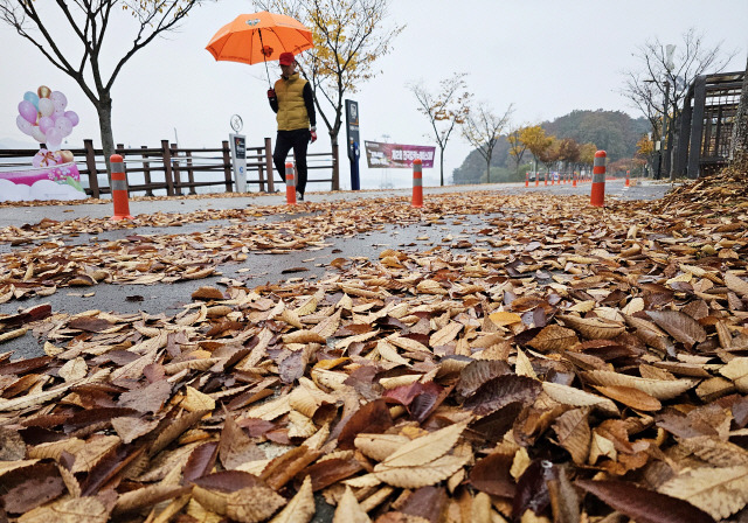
How far is the traffic cone located at column 119, row 189 from me, looking through this camera?
a. 4.8 m
b. 8.6 m
c. 2.7 m
d. 15.3 m
a.

Estimate depth: pixel column 539, row 395.
a. 1.0 m
b. 1.7 m
b.

please estimate depth for pixel column 173, row 438
a. 1.7 m
b. 1.0 m
c. 0.3 m
d. 0.6 m
a.

Tell me the distance from the viewpoint to pixel column 193, row 369.
a. 1.0 m
b. 1.9 m
c. 0.5 m
b.

How far does the camera sit from pixel column 483, row 443?
a. 0.8 m
b. 1.6 m
c. 0.4 m
d. 3.2 m
b.

